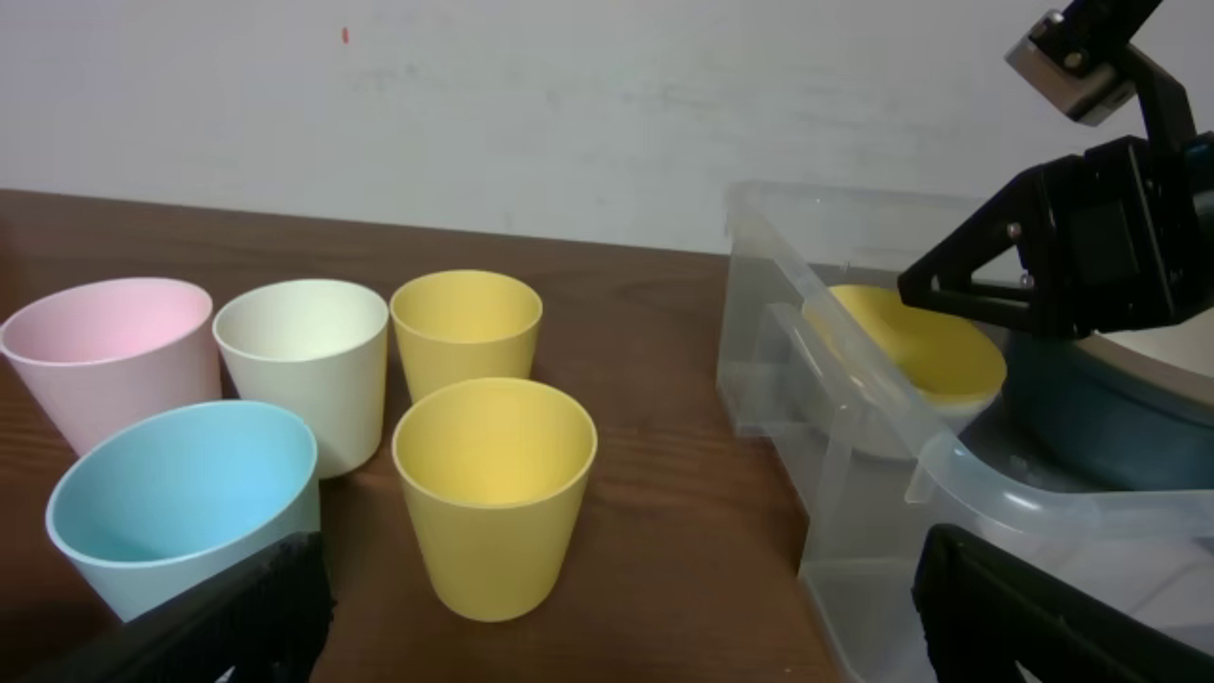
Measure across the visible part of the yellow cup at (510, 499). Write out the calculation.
Physical size ~ 9.8 cm
Endpoints: (475, 380), (540, 600)
Apparent size = sqrt((540 - 475)**2 + (600 - 380)**2) = 229 px
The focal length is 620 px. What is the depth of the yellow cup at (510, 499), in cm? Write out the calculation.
Distance from the camera = focal length * physical size / apparent size = 620 * 9.8 / 229 = 26.5 cm
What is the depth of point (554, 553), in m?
0.25
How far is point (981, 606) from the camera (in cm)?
7.9
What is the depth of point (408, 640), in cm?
25.0
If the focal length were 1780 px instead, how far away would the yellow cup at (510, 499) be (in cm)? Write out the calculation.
Distance from the camera = focal length * physical size / apparent size = 1780 * 9.8 / 229 = 76.2 cm
